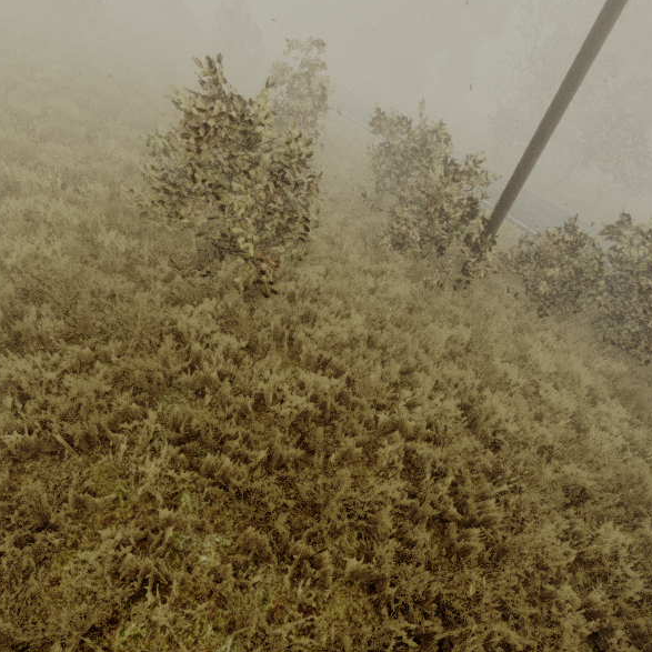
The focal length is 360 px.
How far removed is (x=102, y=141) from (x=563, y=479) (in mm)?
11119

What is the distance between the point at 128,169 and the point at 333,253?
496 centimetres

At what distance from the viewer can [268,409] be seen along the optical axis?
4.49 metres

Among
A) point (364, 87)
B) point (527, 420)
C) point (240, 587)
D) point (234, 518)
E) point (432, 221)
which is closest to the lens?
point (240, 587)

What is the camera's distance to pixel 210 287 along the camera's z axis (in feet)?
17.9

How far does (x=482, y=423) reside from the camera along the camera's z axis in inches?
203

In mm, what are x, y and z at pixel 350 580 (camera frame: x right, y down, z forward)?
(234, 2425, 3399)

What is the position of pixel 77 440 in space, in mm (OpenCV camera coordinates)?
(-2283, 1050, 3278)

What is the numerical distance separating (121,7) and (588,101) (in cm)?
3186

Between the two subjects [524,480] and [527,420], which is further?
[527,420]

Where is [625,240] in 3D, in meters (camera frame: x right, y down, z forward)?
(6.27, -1.79, 7.39)

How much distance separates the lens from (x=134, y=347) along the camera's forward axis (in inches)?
180

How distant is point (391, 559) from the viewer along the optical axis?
3.34 m

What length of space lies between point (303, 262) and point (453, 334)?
308cm

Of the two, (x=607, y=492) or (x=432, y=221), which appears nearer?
(x=607, y=492)

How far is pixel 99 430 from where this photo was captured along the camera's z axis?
3.65 m

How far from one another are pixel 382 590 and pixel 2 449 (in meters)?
3.61

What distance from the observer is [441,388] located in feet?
18.4

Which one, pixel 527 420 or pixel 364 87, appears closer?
pixel 527 420

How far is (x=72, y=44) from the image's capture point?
13.2 m

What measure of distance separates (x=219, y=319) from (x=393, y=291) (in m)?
3.35

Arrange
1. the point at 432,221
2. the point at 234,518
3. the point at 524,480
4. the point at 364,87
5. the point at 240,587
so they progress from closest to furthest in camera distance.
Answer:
the point at 240,587, the point at 234,518, the point at 524,480, the point at 432,221, the point at 364,87

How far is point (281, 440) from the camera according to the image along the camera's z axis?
427 cm
